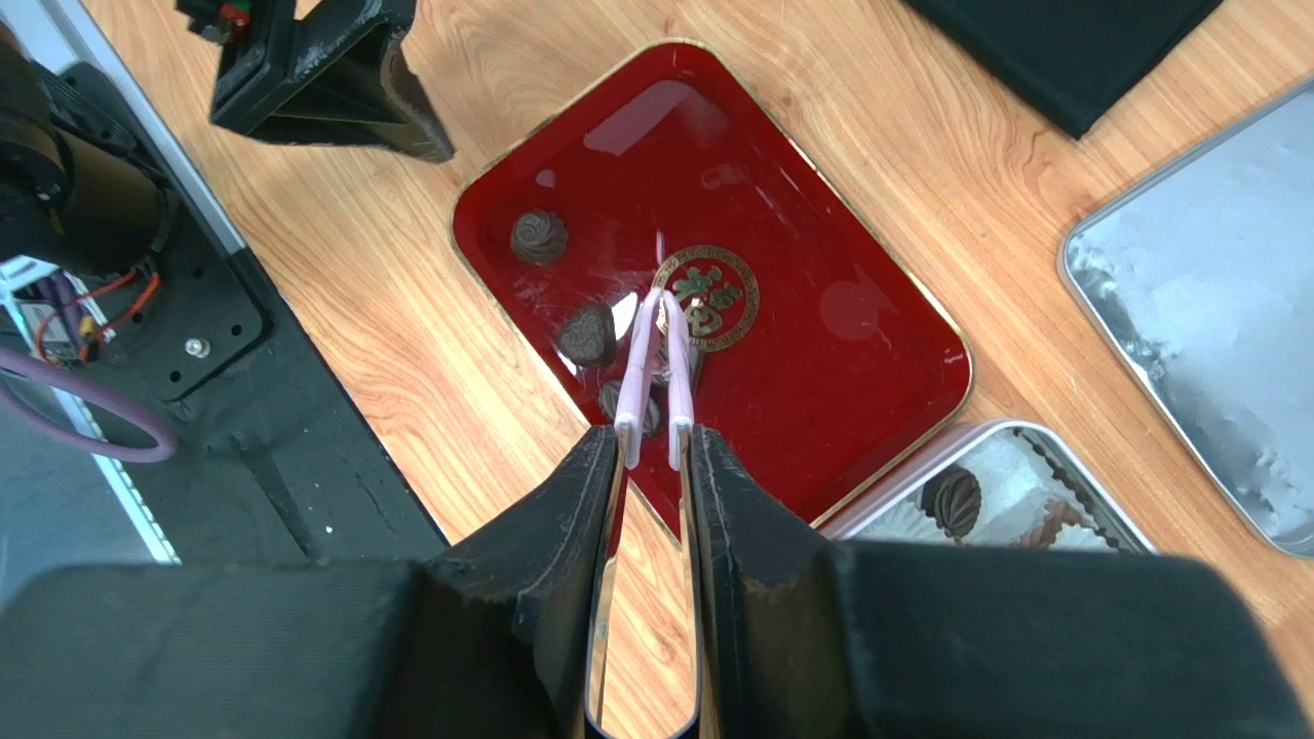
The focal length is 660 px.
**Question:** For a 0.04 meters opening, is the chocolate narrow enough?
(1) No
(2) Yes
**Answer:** (2) Yes

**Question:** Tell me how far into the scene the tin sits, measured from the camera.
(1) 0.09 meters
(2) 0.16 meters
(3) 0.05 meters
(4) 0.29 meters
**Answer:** (4) 0.29 meters

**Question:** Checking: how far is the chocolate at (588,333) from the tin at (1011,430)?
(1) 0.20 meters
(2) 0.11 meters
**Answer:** (1) 0.20 meters

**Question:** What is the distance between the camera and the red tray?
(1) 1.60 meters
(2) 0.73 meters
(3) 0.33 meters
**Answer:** (3) 0.33 meters

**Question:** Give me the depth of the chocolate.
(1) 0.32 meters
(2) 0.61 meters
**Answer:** (1) 0.32 meters

